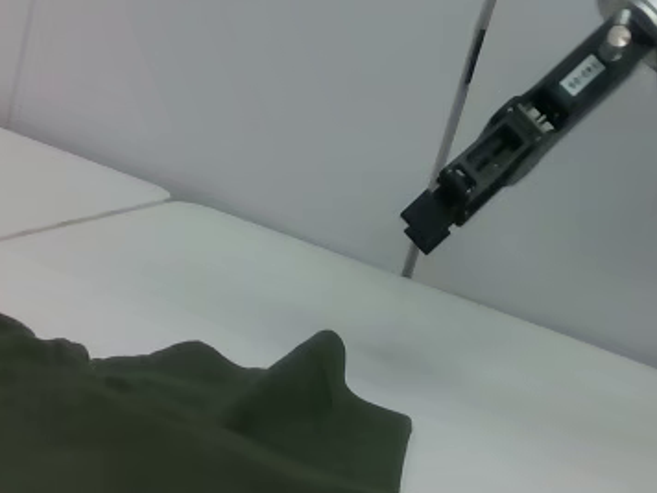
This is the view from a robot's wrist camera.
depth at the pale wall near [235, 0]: 0.84 m
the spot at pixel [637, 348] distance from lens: 0.78 m
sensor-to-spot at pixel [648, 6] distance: 0.51 m
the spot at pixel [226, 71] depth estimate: 0.85 m
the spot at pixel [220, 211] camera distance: 0.88 m
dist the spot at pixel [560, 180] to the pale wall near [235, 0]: 0.28 m
